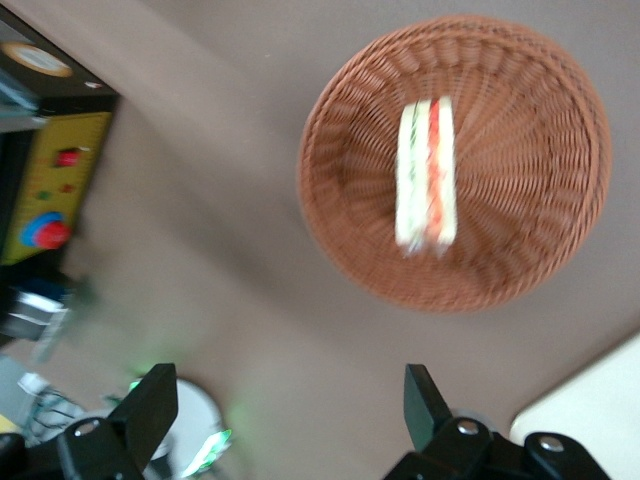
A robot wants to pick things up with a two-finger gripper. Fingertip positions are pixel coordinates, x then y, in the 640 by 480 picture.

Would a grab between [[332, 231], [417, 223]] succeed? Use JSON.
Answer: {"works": false, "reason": "finger_hits_object"}

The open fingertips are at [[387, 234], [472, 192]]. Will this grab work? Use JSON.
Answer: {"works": true}

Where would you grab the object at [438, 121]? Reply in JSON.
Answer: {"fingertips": [[388, 200], [463, 198]]}

